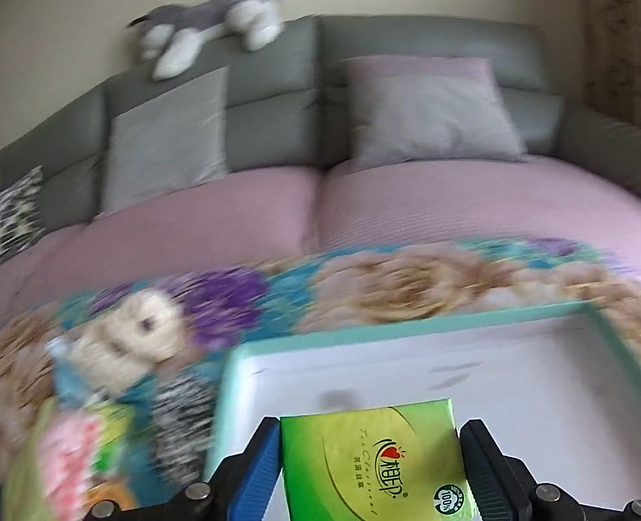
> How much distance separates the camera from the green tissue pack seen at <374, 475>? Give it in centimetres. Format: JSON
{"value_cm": 9.0}
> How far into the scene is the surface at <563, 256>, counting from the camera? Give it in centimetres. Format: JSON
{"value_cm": 34.5}
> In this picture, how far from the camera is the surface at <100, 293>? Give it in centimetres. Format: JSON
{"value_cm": 44.2}
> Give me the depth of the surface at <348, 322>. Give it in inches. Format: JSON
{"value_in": 11.8}
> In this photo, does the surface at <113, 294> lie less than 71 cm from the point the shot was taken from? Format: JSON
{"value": true}
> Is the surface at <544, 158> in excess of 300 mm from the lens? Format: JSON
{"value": true}
